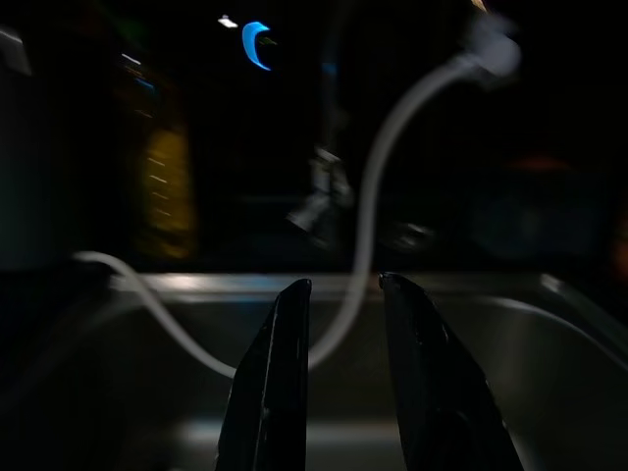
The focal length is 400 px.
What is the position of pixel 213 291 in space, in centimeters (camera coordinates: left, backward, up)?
(11.6, -46.0, -8.1)

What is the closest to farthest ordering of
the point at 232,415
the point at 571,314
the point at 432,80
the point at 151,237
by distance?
the point at 232,415
the point at 432,80
the point at 571,314
the point at 151,237

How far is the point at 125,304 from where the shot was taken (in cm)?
44.4

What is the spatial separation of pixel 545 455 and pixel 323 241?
13.13 inches

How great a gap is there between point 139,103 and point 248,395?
0.442m

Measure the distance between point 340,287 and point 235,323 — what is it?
0.428 ft

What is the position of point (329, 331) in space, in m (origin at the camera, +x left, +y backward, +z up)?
(-0.018, -0.462, -0.128)

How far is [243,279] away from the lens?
1.528 ft

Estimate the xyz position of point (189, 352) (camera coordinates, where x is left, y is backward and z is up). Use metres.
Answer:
(0.141, -0.449, -0.149)

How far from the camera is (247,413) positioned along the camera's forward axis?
0.209ft

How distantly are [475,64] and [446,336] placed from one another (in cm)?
32.6

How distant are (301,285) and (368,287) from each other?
14.55 inches

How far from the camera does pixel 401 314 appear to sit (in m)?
0.088

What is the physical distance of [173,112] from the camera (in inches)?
17.66

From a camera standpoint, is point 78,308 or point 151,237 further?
point 151,237

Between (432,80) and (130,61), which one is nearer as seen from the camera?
(432,80)

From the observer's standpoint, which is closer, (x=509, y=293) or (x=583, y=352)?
(x=583, y=352)

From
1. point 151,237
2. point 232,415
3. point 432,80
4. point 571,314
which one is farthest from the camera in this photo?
point 151,237

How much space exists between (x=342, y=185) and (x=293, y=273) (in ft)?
0.385

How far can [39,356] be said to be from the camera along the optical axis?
35.2 cm

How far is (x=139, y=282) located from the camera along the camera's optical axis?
45.2 centimetres

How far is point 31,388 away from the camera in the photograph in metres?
0.332

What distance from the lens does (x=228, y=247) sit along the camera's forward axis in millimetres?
515
